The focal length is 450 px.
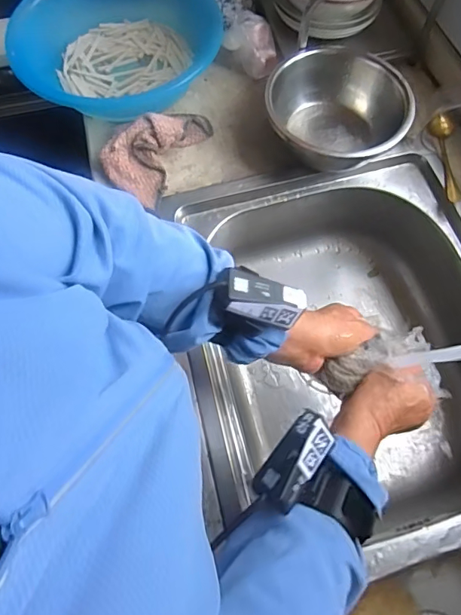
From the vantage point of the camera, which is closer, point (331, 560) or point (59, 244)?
point (59, 244)

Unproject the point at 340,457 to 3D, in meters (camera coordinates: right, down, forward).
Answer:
(0.090, 0.113, 0.404)

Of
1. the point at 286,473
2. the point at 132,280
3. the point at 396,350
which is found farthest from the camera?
the point at 396,350

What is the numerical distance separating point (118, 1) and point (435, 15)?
1.690ft

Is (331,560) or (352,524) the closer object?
(331,560)

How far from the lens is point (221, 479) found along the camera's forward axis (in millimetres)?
537

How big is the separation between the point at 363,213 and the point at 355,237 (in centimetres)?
6.2

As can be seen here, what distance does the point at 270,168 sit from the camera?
0.644 m

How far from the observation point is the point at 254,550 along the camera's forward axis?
380mm

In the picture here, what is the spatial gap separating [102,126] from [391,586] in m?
0.705

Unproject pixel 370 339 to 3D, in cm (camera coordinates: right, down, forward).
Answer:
(14.3, 2.5, 48.0)

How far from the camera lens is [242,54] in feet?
2.086

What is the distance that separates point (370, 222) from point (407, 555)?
0.427 m

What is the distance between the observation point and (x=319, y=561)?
1.150 ft

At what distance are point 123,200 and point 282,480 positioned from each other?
240 millimetres

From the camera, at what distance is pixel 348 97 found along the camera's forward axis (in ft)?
2.043

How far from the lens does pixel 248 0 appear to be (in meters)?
0.667

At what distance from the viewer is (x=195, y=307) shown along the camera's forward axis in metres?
0.372

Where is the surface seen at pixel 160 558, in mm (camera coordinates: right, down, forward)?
(-32, 111, 248)

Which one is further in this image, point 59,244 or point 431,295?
point 431,295

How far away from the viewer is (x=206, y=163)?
63.4 cm

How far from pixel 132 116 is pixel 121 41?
0.179m

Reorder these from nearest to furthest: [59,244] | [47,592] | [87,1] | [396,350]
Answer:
[47,592], [59,244], [396,350], [87,1]
